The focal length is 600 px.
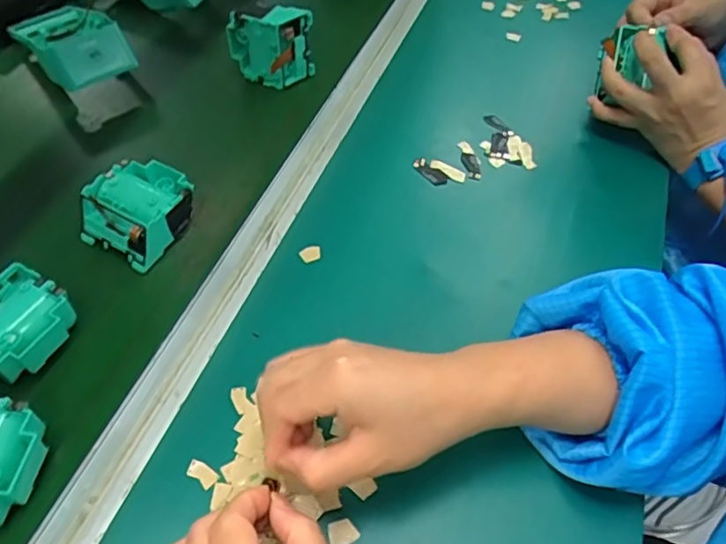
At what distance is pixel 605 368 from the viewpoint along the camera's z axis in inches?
14.08

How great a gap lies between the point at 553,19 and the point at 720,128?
0.269 metres

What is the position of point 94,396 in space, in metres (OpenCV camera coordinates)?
(-0.190, 0.088, 0.422)

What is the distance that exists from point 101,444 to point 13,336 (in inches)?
3.72

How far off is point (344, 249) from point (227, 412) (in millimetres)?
161

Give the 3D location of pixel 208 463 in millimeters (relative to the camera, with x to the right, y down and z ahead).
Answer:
(-99, 122, 380)

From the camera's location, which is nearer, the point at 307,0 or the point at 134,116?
the point at 134,116

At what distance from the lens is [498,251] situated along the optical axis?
503 mm

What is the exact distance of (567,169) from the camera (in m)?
0.573

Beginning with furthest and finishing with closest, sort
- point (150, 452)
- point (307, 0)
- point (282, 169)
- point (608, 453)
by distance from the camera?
point (307, 0), point (282, 169), point (150, 452), point (608, 453)

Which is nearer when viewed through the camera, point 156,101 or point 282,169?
point 282,169

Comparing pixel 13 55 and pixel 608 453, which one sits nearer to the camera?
pixel 608 453

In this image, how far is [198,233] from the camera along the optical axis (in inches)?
19.99

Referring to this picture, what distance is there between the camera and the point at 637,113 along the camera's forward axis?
53.7 centimetres

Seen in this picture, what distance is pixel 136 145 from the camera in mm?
586

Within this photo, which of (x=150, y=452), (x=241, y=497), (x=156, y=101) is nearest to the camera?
(x=241, y=497)

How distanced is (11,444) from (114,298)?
5.37 inches

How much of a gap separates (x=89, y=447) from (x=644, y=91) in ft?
1.711

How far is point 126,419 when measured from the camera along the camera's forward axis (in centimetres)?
39.9

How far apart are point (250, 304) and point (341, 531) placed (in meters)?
0.181

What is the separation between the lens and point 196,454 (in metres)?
0.383

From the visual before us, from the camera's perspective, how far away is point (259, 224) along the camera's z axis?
0.512m

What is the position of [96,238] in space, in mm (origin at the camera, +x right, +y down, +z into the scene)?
(-219, -27, 490)
